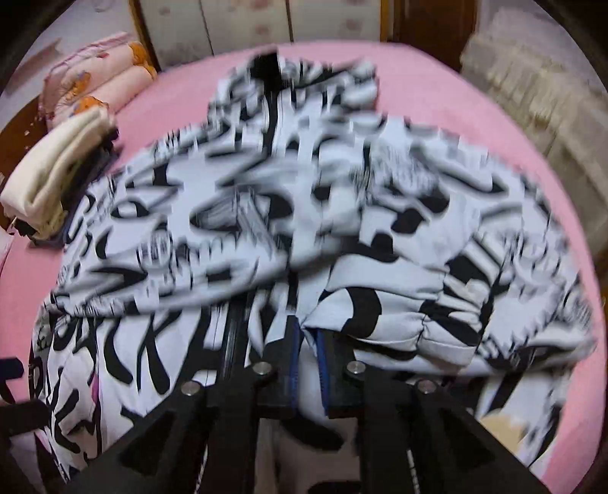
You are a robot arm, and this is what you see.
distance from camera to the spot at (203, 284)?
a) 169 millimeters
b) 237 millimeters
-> a)
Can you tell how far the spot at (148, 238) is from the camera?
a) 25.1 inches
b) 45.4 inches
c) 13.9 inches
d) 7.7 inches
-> d)
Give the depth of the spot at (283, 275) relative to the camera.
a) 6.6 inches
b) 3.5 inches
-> a)
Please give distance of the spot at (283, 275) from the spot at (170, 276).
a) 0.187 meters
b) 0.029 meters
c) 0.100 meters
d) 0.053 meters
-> c)
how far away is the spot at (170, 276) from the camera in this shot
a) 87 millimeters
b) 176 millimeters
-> b)
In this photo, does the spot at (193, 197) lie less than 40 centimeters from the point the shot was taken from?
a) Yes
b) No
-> a)
